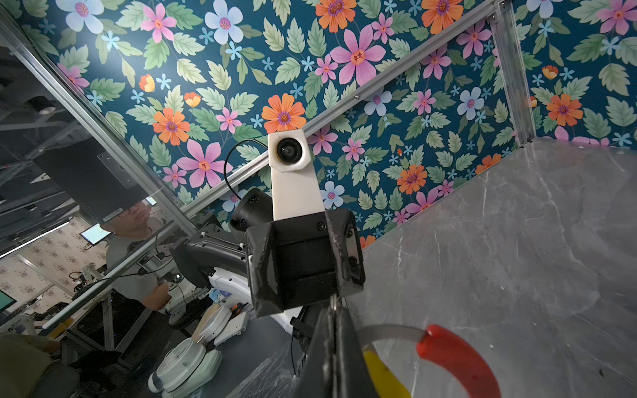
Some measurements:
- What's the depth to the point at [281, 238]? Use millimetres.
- The point at [281, 238] sits about 187mm away.
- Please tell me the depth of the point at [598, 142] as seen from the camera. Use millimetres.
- Approximately 548mm.
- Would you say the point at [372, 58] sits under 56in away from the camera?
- yes
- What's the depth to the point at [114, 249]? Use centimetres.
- That's 102.7cm.
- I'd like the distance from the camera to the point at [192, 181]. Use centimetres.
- Around 63.2cm.
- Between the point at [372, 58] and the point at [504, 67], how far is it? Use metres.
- My estimate is 0.397m.
